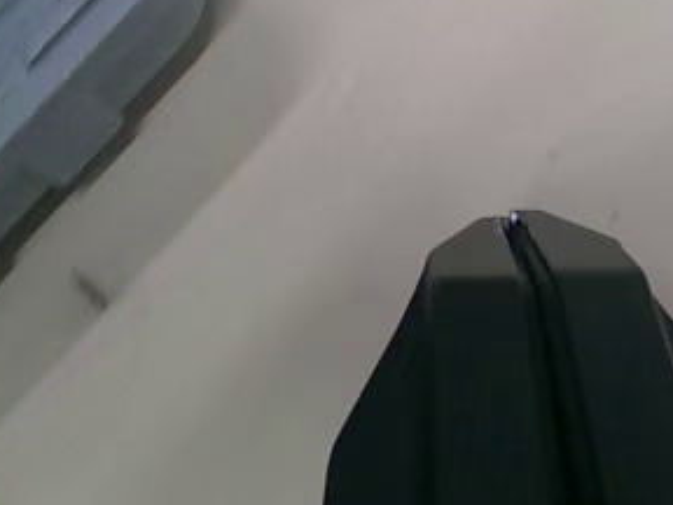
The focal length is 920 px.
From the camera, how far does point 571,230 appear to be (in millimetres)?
93

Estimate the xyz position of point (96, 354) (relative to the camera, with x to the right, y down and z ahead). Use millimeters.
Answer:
(-32, 13, 129)

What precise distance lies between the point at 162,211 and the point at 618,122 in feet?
0.209

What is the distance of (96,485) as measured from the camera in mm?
125

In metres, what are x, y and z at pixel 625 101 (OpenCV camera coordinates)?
(0.038, -0.020, 0.115)

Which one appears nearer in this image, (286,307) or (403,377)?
(403,377)

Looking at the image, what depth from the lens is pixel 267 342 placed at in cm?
12.2

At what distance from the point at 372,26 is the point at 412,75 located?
0.033ft

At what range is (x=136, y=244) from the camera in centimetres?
13.1

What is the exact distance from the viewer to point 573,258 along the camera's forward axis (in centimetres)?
7.9

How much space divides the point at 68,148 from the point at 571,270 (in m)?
0.077

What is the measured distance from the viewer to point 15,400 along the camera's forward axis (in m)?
0.131

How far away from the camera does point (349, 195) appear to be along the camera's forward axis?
4.86 inches

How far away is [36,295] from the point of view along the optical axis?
134 mm

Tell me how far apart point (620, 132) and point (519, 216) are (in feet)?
0.082

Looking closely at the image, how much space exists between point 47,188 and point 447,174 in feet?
0.195

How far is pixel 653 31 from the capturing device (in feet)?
0.381

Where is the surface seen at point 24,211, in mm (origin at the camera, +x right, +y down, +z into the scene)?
(-43, -6, 131)
